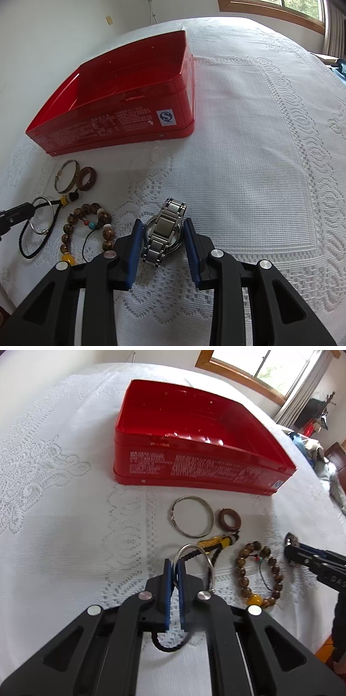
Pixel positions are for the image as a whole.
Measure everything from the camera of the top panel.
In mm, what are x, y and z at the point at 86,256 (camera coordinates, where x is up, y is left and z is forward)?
(-79, 82, 126)

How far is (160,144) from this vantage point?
0.567 ft

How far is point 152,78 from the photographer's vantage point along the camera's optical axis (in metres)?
0.260

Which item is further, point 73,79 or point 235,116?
point 73,79

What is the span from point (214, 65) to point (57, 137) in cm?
27.6

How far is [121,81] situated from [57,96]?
136mm

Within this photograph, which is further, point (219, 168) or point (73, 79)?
point (73, 79)

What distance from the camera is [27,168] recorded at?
24.4 centimetres

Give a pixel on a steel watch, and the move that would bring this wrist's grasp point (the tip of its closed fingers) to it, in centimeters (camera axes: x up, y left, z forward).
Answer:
(164, 233), offset (0.2, -0.1, -1.9)

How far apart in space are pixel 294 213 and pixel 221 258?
83mm

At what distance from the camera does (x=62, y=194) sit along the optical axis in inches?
6.87

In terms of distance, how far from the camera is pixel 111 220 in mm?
139

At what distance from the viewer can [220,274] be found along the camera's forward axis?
0.061 m

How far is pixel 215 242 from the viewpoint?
0.111 meters

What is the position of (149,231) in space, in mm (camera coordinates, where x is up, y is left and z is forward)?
(-42, 17, 112)

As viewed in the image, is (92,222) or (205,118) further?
(205,118)

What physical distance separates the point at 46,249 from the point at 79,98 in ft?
1.026

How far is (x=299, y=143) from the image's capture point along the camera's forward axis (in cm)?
13.2
